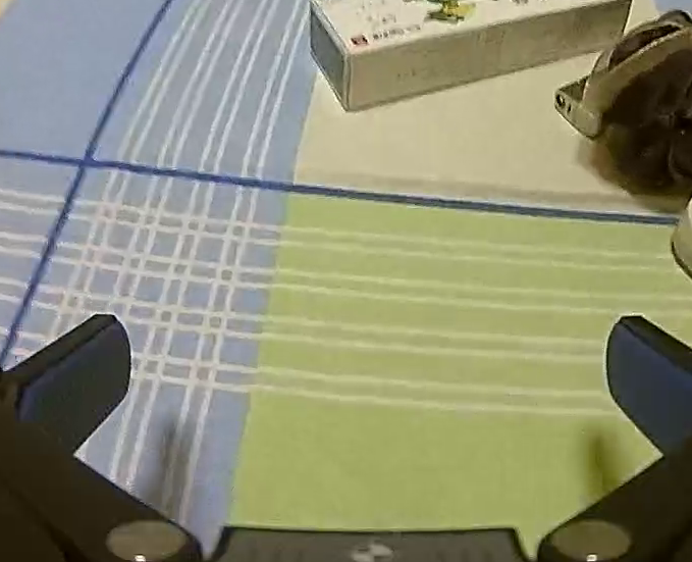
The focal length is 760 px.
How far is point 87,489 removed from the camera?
7.3 centimetres

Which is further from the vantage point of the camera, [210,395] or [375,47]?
[375,47]

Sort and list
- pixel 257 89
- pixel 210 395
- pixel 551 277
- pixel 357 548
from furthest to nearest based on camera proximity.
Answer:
pixel 257 89, pixel 551 277, pixel 210 395, pixel 357 548

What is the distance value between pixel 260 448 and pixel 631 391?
0.331 ft

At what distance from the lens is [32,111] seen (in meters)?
0.264

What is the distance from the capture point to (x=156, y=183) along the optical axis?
246 millimetres

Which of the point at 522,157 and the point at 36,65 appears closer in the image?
the point at 522,157

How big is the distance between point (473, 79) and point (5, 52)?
19.1cm

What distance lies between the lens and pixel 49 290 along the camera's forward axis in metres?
0.219

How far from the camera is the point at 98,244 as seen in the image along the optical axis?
230 millimetres

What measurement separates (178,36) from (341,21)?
0.076 meters

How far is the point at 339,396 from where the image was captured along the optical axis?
0.667 feet

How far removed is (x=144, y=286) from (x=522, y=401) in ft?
0.371

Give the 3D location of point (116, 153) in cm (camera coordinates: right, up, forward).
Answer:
(-8.0, 4.2, 25.4)

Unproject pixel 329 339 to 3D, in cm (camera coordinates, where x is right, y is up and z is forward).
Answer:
(-0.5, -1.6, 21.4)

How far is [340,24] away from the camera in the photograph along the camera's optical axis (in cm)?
25.6

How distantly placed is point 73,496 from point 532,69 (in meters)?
0.257

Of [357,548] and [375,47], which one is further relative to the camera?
[375,47]

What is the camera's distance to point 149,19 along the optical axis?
0.977 ft

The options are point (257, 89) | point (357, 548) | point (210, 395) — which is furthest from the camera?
point (257, 89)

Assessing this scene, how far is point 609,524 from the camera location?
6.7 centimetres

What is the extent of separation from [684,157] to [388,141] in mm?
101

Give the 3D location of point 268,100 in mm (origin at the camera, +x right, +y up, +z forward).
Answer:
(-28, 65, 271)
